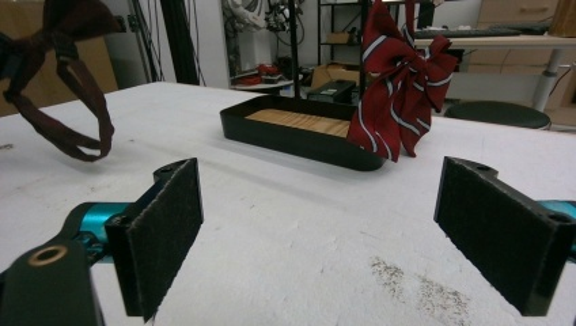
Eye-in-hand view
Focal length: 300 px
How far from the camera would you say the tray near <299, 139> is?
1: 29.3 cm
2: 14.8 cm
Answer:
1
In this picture, how far from the camera is pixel <166, 171>?
1: 17.5 cm
2: 8.4 cm
Answer:
2
Pixel <235, 280> is how far from the camera?
1: 30.1 cm
2: 16.6 cm
Answer:
2
Estimate the distance between the camera and pixel <304, 121>.
1: 69.3 cm
2: 36.7 cm
3: 130.8 cm
Answer:
2
I want the one farther from the camera, pixel <491, 165> or pixel <257, 273>.
1: pixel <257, 273>
2: pixel <491, 165>
Answer:
2
Which one is closer up, pixel <472, 300> or pixel <42, 127>?
1: pixel <42, 127>
2: pixel <472, 300>
Answer:
2
What is the Euclidean distance between pixel <472, 300> and the tray near <299, 139>?
1: 19.0 cm
2: 50.2 cm
3: 81.6 cm
4: 30.9 cm
Answer:
1
